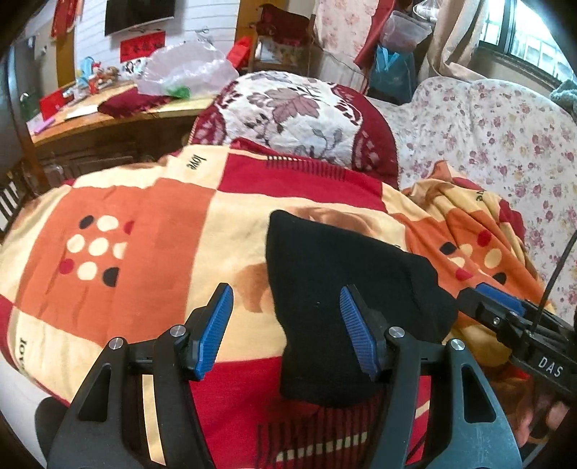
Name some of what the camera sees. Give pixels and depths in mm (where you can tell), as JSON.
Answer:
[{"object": "floral bedspread", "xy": [505, 137]}, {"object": "black pants", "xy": [346, 281]}, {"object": "wooden table", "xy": [108, 119]}, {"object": "floral maroon cushion", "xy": [296, 115], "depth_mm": 453}]

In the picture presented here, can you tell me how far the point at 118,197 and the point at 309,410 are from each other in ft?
1.266

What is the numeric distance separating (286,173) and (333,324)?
30.5cm

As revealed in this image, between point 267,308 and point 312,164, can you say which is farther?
point 312,164

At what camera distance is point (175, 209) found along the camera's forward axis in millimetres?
262

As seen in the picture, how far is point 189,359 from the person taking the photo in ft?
0.210

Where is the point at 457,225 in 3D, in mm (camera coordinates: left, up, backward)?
(-324, 20, -326)

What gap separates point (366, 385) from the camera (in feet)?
0.406

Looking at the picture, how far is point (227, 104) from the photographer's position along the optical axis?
1.509ft

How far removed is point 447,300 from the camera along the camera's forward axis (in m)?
0.184

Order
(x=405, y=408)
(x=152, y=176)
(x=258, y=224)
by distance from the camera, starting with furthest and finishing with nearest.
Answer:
(x=152, y=176)
(x=258, y=224)
(x=405, y=408)

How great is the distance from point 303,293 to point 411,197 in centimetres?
42.0

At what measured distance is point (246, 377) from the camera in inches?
6.72

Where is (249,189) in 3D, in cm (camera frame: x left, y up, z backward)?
(5.9, 7.3, -34.5)

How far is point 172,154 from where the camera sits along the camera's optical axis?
0.366 metres

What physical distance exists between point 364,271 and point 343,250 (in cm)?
2.8

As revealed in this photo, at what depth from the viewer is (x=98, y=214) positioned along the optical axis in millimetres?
250

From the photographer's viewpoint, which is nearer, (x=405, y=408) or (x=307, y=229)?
(x=405, y=408)
